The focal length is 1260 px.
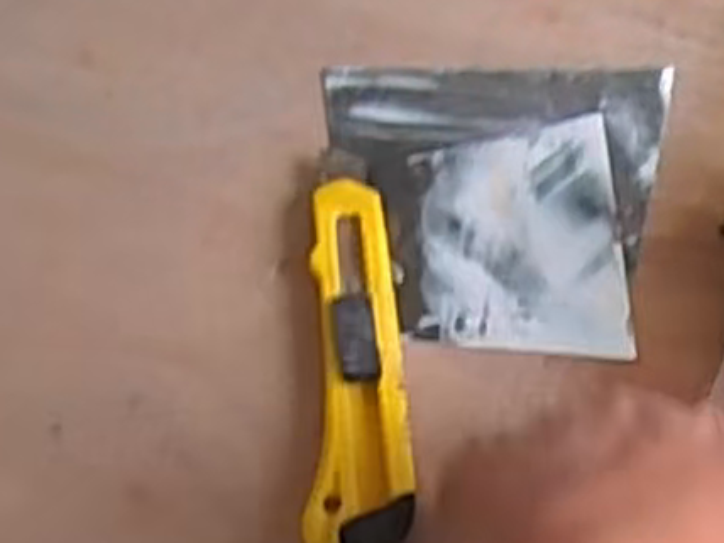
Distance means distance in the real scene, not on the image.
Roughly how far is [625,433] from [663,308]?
0.507 feet

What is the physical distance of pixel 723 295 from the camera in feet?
1.514

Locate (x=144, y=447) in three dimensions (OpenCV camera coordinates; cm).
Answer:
(-7.6, 6.2, 46.3)

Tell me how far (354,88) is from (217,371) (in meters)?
0.134

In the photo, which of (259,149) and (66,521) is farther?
(259,149)

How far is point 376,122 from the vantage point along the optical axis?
1.703 feet

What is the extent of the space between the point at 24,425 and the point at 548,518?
259 mm

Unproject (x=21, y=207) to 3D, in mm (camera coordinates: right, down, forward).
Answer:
(-135, -26, 522)

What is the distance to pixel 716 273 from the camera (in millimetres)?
466

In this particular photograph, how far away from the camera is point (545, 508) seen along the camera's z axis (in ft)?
0.910

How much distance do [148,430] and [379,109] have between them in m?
0.159

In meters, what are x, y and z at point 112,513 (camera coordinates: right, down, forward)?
(-0.084, 0.082, 0.448)

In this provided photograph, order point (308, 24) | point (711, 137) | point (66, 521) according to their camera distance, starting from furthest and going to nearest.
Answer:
point (308, 24) > point (711, 137) > point (66, 521)

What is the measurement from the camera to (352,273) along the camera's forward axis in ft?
1.558

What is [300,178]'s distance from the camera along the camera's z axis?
51.2 cm

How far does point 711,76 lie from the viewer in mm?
508

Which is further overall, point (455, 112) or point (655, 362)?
point (455, 112)

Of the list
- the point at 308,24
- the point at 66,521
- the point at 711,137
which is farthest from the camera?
the point at 308,24

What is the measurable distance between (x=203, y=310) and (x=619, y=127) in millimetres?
180

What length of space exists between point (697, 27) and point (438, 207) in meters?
0.140

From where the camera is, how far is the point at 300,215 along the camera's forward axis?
0.502m

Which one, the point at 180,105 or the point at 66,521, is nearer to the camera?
the point at 66,521

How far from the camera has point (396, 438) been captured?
17.39 inches
